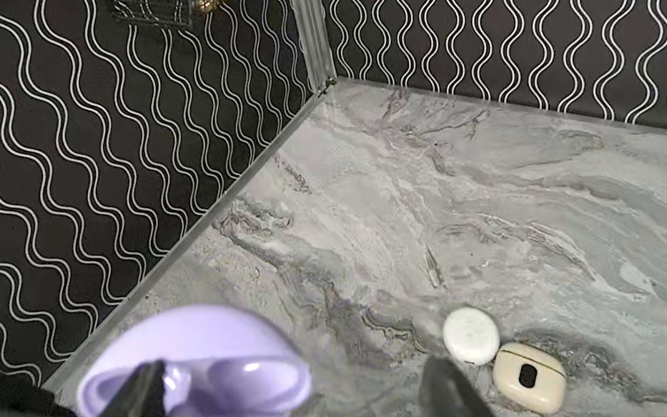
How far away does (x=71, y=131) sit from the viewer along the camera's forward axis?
19.99 inches

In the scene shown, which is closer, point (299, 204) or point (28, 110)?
point (28, 110)

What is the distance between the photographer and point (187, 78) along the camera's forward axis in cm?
62.9

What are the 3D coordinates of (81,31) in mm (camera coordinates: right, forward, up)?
(-277, 481, 180)

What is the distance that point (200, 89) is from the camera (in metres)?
0.65

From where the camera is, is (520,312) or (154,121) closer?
(520,312)

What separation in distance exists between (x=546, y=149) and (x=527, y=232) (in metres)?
0.14

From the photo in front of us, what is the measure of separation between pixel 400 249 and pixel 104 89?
0.39 m

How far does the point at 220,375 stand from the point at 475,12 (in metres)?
0.69

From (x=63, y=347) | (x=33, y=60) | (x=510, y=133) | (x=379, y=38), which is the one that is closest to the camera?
(x=33, y=60)

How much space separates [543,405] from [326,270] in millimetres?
239

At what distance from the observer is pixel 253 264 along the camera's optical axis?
594 millimetres

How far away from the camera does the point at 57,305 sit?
1.844ft

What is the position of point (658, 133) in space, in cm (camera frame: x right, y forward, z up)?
(40.3, 62.9, 9.3)

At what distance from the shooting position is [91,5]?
18.94 inches

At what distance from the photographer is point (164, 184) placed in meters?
0.65

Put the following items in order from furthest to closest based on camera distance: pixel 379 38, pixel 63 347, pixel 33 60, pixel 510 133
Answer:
pixel 379 38 > pixel 510 133 > pixel 63 347 > pixel 33 60

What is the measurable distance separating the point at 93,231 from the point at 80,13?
243mm

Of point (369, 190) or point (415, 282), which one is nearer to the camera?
point (415, 282)

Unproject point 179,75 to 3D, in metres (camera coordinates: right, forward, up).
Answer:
(-0.210, 0.615, 0.169)

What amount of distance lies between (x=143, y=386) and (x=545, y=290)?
49.1cm

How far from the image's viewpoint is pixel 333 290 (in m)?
0.56

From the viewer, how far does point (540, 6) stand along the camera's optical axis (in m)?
0.64
